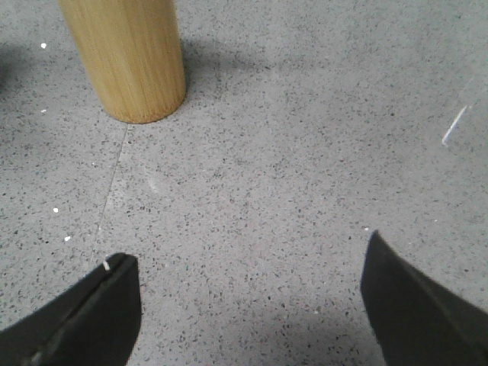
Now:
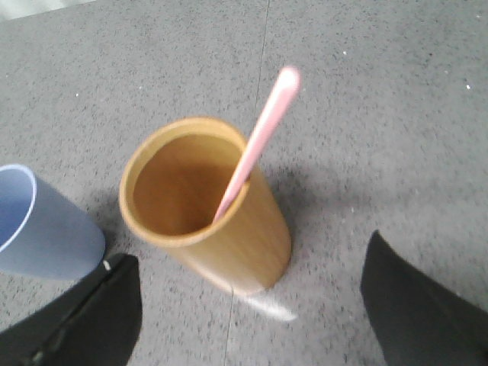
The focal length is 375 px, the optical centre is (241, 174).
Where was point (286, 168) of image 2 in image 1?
[186, 40]
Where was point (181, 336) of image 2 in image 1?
[72, 152]
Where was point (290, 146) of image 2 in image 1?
[191, 26]
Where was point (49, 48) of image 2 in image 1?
out of view
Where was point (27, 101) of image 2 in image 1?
out of view
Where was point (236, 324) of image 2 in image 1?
[130, 142]
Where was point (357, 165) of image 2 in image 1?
[246, 42]
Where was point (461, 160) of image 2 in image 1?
[322, 45]
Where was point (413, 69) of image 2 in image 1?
out of view
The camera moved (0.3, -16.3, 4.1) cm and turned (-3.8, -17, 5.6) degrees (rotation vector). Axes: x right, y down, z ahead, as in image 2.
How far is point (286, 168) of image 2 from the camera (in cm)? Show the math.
Same point in image 1: (186, 40)
Lens distortion: small
Without the rotation = (186, 40) rotated by (3.8, 17, -5.6) degrees = (284, 12)
Shift in y = 12 - 168 = -156 px
Pixels from centre = 12 - 174 = -162 px
Depth = (focal length × move down - pixels from centre × move ahead) / shift = (375 × (-16.3) - (-162) × 4.1) / (-156) = (-6112.5 - (-664.2)) / (-156) = -5448.3 / (-156) = 34.9 cm
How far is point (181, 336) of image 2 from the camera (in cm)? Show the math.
Same point in image 1: (72, 152)
Lens distortion: small
Without the rotation = (72, 152) rotated by (3.8, 17, -5.6) degrees = (190, 140)
Shift in y = 140 - 336 = -196 px
Pixels from centre = 140 - 174 = -34 px
Depth = (focal length × move down - pixels from centre × move ahead) / shift = (375 × (-16.3) - (-34) × 4.1) / (-196) = (-6112.5 - (-139.4)) / (-196) = -5973.1 / (-196) = 30.5 cm
